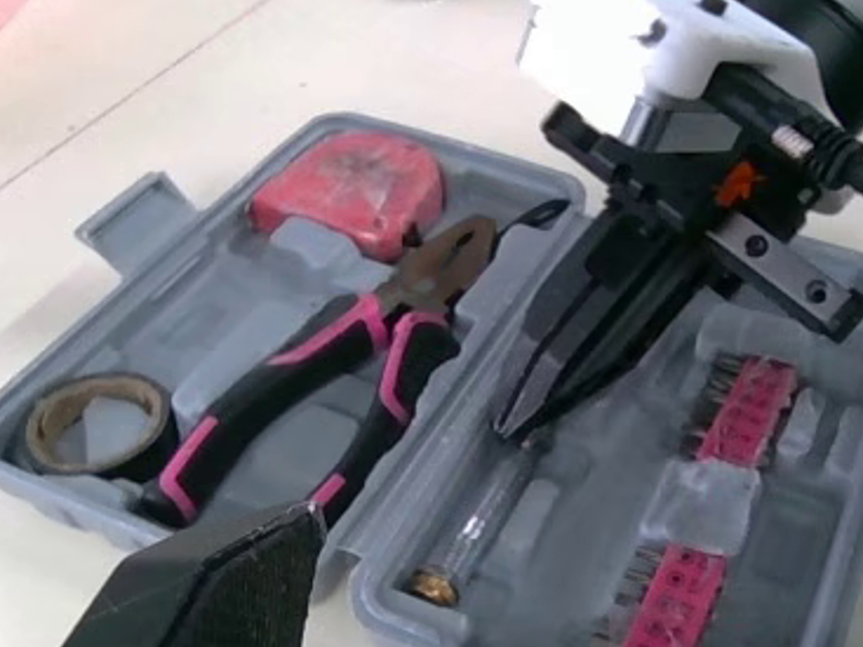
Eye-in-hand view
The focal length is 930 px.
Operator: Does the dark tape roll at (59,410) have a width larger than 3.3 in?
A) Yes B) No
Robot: B
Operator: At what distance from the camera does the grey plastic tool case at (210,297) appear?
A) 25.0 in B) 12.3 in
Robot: B
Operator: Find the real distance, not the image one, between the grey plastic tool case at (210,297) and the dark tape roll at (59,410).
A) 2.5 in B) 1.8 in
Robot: A
